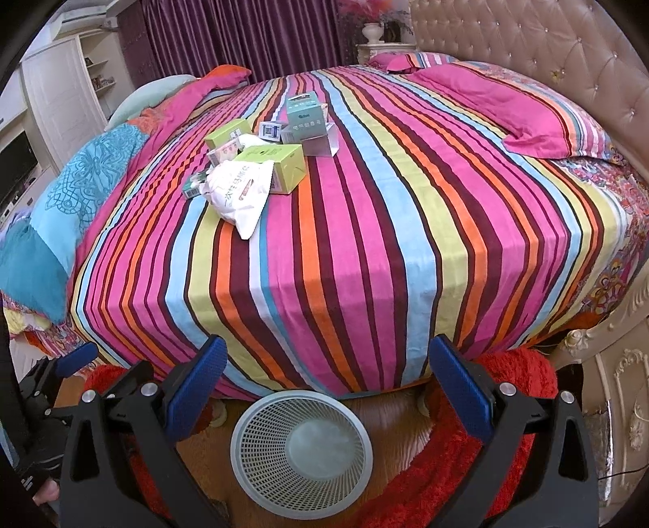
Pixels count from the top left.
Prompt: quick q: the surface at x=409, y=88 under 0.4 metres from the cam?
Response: No.

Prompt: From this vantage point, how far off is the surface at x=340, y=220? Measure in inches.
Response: 10.2 inches.

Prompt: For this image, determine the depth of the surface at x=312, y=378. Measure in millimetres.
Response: 337 millimetres.

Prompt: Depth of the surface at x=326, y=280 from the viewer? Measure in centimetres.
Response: 23.2 centimetres.

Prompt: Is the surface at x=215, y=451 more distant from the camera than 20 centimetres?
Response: Yes.

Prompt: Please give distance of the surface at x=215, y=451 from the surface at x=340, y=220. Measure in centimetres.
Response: 70.8 centimetres.

